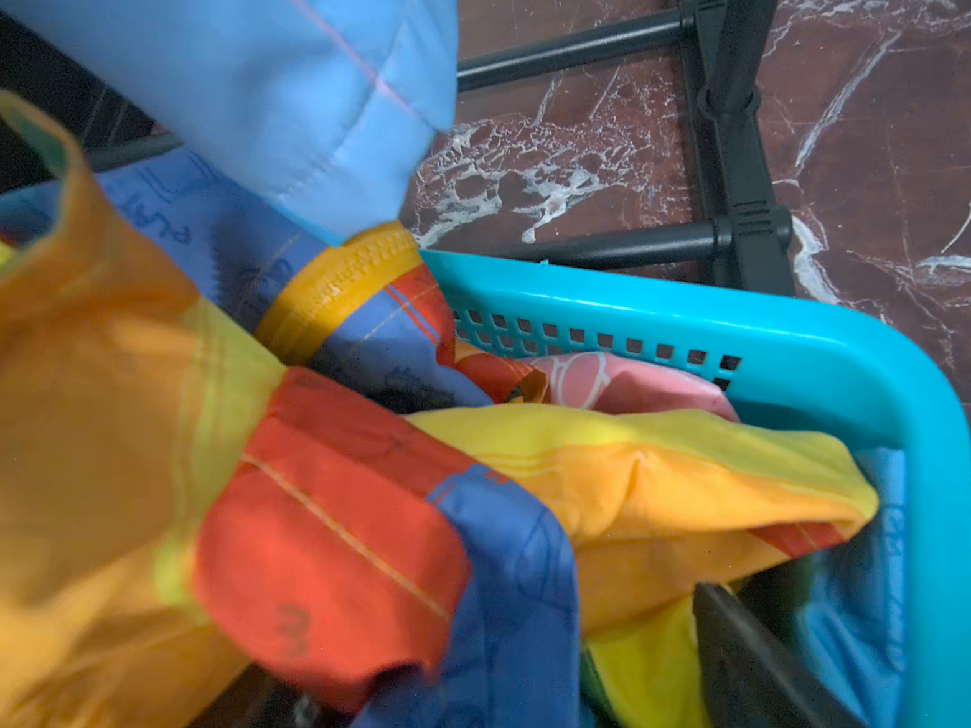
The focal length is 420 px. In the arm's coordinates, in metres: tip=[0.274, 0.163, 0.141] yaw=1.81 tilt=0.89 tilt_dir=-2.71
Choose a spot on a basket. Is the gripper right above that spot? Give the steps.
Basket: pixel (809, 364)
Spot straight below the gripper: (579, 582)
Error right in the picture ≈ 0.083 m
Error up in the picture ≈ 0.061 m
Picture right, in the arm's axes = (cos(yaw), sin(yaw)) = (cos(1.81), sin(1.81)) = (-0.237, 0.972)
Picture up, in the arm's axes = (-sin(yaw), cos(yaw)) = (-0.972, -0.237)
Move = error right × picture right + error up × picture up = 0.083 × (-0.237, 0.972) + 0.061 × (-0.972, -0.237) = (-0.079, 0.066) m
Target = tip + move = (0.274, 0.163) + (-0.079, 0.066) = (0.195, 0.229) m
Distance to move = √((-0.079)² + 0.066²) = 0.103 m
Lined up (within 0.02 m)? 0.103 ≥ 0.02, so no
